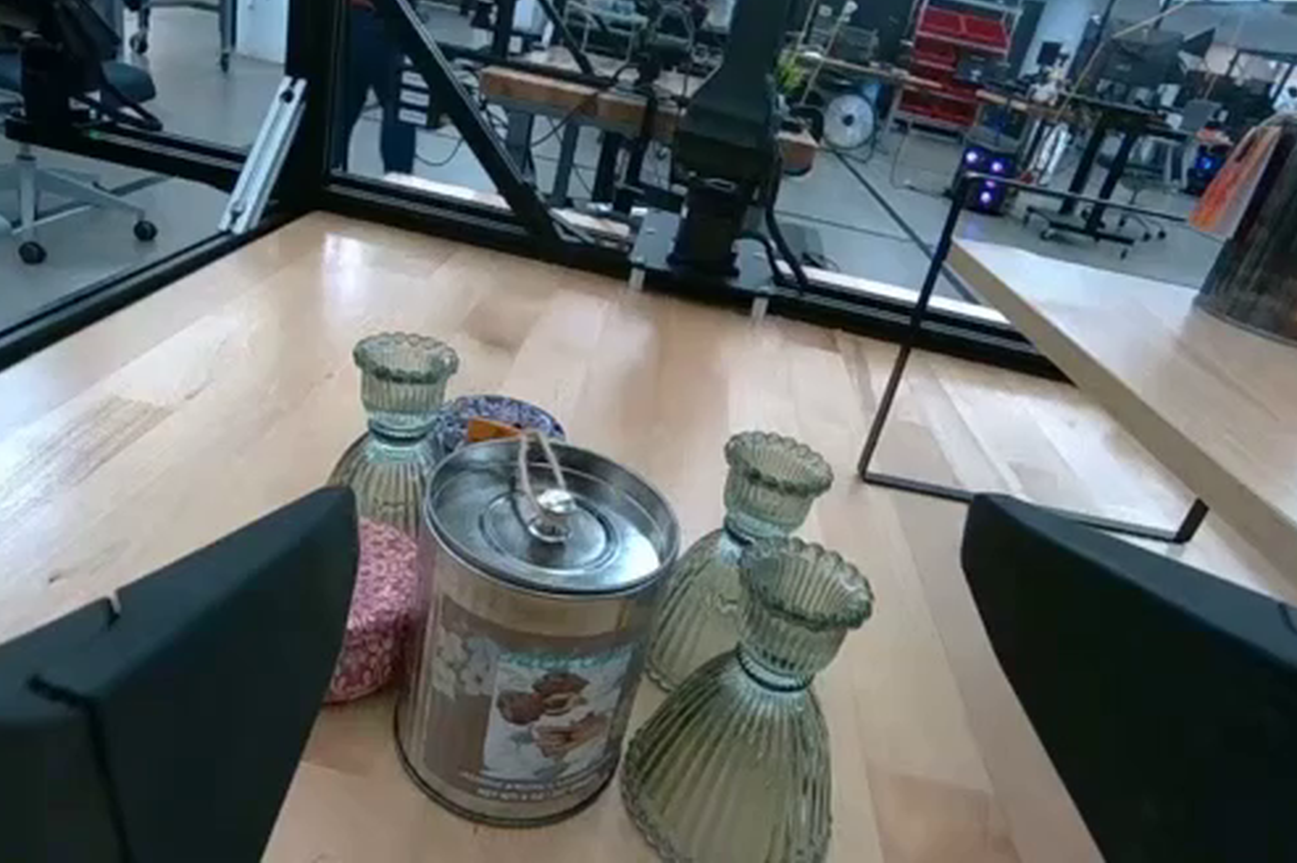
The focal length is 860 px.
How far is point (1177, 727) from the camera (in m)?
0.073
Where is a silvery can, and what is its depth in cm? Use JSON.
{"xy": [551, 524], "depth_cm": 23.1}
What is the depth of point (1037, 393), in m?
0.686
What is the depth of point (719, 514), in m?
0.437
